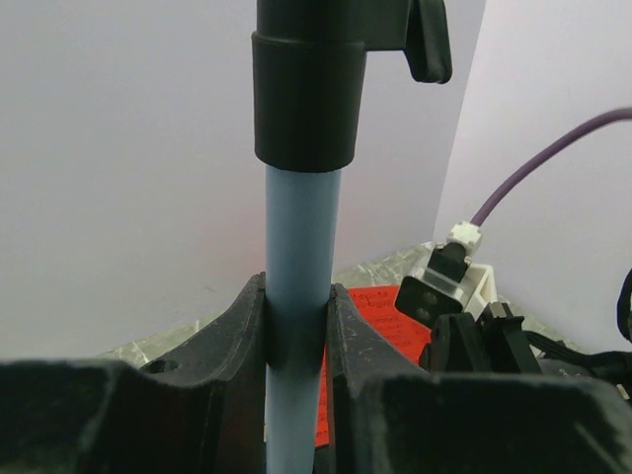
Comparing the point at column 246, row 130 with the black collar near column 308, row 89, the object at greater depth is the point at column 246, row 130.
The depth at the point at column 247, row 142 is fifty-six centimetres.
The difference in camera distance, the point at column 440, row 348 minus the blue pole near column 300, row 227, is ten centimetres.
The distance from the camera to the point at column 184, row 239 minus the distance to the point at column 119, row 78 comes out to thirteen centimetres.
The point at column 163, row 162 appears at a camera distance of fifty-one centimetres.
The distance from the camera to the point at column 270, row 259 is twelve centimetres.
